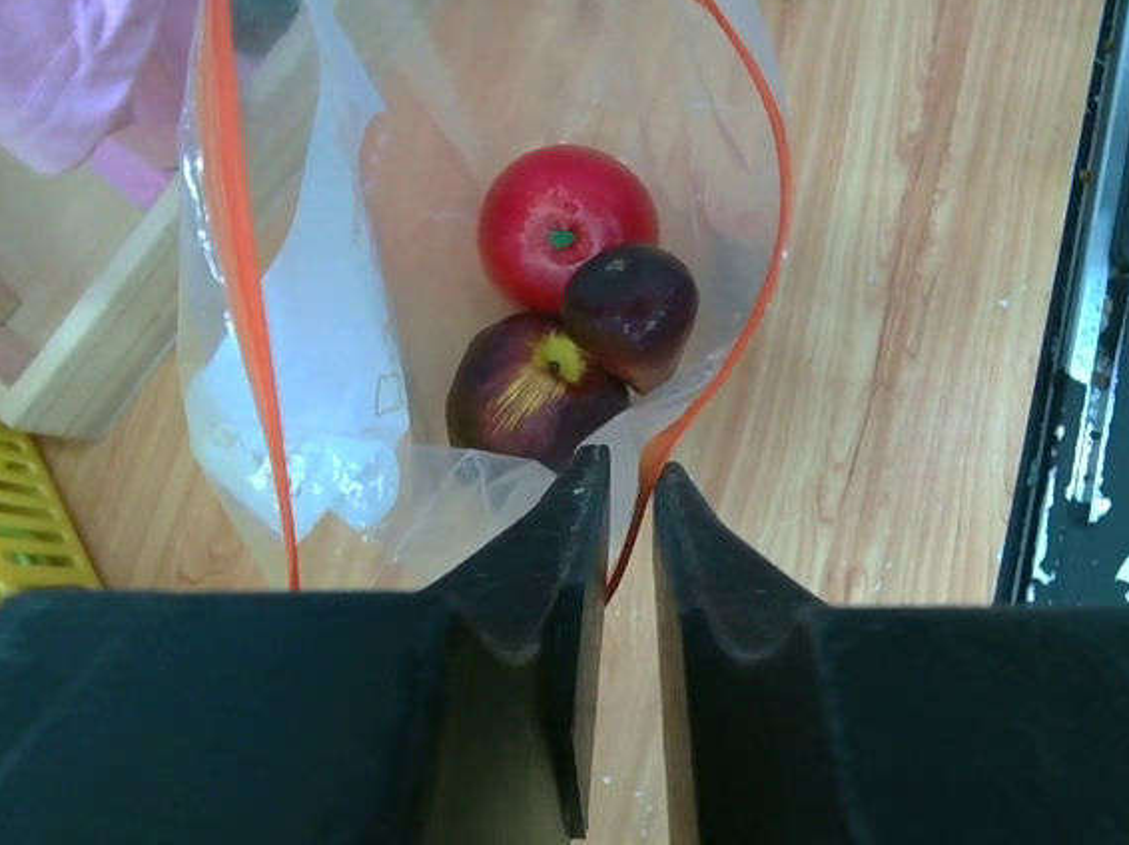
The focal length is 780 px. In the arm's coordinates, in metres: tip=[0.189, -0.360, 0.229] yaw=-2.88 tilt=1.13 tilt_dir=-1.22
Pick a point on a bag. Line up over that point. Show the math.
Bag: at (427, 16)
Where the gripper would land: (723, 532)
Gap right in the picture ≈ -0.162 m
Gap up in the picture ≈ 0.283 m
Picture right, in the arm's axes = (cos(yaw), sin(yaw)) = (cos(-2.88), sin(-2.88)) = (-0.966, -0.259)
Picture up, in the arm's axes = (-sin(yaw), cos(yaw)) = (0.259, -0.966)
Move = gap right × picture right + gap up × picture up = -0.162 × (-0.966, -0.259) + 0.283 × (0.259, -0.966) = (0.230, -0.231) m
Target = tip + move = (0.189, -0.360) + (0.230, -0.231) = (0.419, -0.591) m
Distance to move = √(0.230² + (-0.231)²) = 0.326 m
Lined up already (within 0.02 m)? 0.326 ≥ 0.02, so no
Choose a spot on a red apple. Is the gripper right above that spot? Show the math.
Red apple: at (529, 395)
Where the gripper would land: (723, 532)
Gap right in the picture ≈ -0.067 m
Gap up in the picture ≈ 0.046 m
Picture right, in the arm's axes = (cos(yaw), sin(yaw)) = (cos(-2.88), sin(-2.88)) = (-0.966, -0.259)
Picture up, in the arm's axes = (-sin(yaw), cos(yaw)) = (0.259, -0.966)
Move = gap right × picture right + gap up × picture up = -0.067 × (-0.966, -0.259) + 0.046 × (0.259, -0.966) = (0.077, -0.027) m
Target = tip + move = (0.189, -0.360) + (0.077, -0.027) = (0.266, -0.387) m
Distance to move = √(0.077² + (-0.027)²) = 0.082 m
Lined up (within 0.02 m)? 0.082 ≥ 0.02, so no
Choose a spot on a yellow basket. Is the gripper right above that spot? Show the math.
Yellow basket: at (32, 551)
Where the gripper would land: (723, 532)
Gap right in the picture ≈ -0.315 m
Gap up in the picture ≈ -0.016 m
Picture right, in the arm's axes = (cos(yaw), sin(yaw)) = (cos(-2.88), sin(-2.88)) = (-0.966, -0.259)
Picture up, in the arm's axes = (-sin(yaw), cos(yaw)) = (0.259, -0.966)
Move = gap right × picture right + gap up × picture up = -0.315 × (-0.966, -0.259) + (-0.016) × (0.259, -0.966) = (0.300, 0.097) m
Target = tip + move = (0.189, -0.360) + (0.300, 0.097) = (0.489, -0.263) m
Distance to move = √(0.300² + 0.097²) = 0.315 m
Lined up (within 0.02 m)? 0.315 ≥ 0.02, so no
